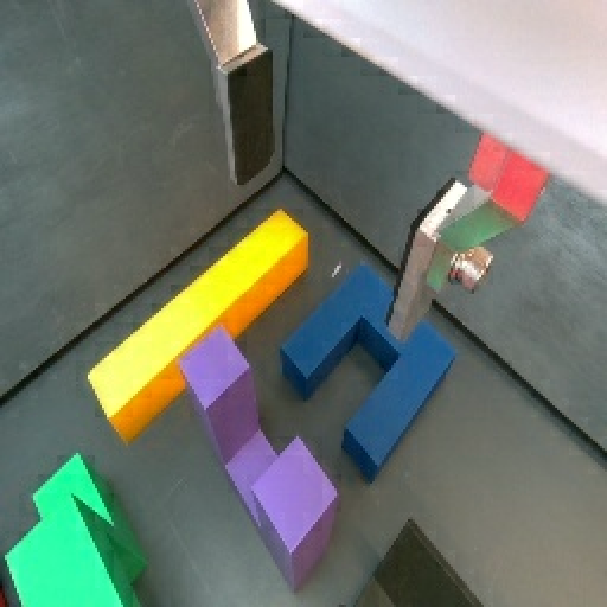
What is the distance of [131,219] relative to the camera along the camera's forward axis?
1.132 feet

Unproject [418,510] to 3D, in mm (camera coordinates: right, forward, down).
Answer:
(88, 266, 111)

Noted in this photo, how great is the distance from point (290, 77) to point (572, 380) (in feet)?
1.07

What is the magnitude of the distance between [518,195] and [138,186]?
334 mm

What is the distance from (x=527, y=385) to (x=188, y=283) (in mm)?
312

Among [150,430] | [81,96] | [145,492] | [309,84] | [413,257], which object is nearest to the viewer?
[413,257]

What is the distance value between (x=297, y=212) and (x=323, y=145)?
0.198 feet

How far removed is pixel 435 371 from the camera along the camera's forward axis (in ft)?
0.93

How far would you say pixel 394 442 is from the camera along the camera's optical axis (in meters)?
0.26

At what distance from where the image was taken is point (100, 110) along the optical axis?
329 millimetres

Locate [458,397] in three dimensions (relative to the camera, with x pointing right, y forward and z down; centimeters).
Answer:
(13.5, 30.6, 5.7)

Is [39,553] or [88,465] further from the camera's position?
[88,465]

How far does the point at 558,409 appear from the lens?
11.49 inches

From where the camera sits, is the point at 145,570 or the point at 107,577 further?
the point at 145,570

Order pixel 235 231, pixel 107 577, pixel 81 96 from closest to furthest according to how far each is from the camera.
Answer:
pixel 107 577, pixel 81 96, pixel 235 231

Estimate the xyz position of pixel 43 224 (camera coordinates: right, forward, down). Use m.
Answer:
(-0.212, 0.309, -0.052)

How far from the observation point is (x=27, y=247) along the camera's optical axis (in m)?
0.30

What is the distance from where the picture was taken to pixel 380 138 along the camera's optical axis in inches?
12.87

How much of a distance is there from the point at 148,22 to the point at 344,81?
0.19 meters

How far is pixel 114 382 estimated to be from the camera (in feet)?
0.89

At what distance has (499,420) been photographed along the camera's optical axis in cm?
29.7

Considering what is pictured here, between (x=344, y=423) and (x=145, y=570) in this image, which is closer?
(x=145, y=570)

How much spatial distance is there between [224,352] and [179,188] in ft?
0.67
